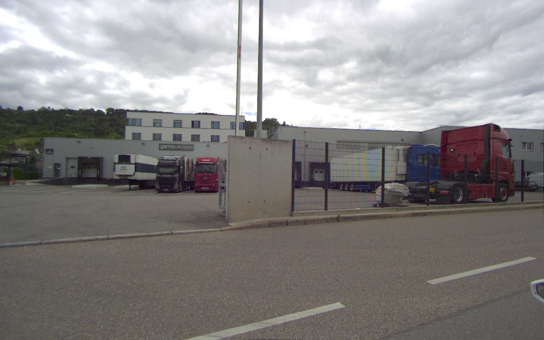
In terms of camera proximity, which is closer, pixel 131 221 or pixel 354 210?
pixel 131 221

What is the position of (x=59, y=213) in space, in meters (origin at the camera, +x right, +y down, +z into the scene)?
(-5.90, 1.10, 7.66)

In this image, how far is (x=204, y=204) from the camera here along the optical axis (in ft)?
35.3

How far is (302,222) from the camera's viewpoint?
7.73 metres

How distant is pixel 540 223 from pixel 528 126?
5164 cm

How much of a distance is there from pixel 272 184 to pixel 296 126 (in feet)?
136

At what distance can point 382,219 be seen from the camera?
860 cm

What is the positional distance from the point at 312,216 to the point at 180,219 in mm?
3586

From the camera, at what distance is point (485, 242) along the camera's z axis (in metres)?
6.13

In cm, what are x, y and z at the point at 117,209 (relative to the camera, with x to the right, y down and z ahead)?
(-481, 111, 859)

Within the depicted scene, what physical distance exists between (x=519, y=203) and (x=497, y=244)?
33.9ft

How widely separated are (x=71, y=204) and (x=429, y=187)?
14536 millimetres

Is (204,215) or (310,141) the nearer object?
(204,215)

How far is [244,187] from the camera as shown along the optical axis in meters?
7.53

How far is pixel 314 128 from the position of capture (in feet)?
160

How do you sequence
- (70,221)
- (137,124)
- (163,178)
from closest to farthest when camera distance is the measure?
(70,221) < (163,178) < (137,124)

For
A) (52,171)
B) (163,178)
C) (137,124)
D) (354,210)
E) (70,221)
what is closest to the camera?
(70,221)

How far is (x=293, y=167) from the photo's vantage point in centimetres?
820

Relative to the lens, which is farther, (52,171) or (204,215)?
(52,171)

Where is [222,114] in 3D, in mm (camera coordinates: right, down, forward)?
(-14105, -15303, 76712)

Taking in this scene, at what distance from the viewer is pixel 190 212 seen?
828 centimetres

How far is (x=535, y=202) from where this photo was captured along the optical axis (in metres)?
14.2

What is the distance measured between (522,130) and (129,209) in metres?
59.6
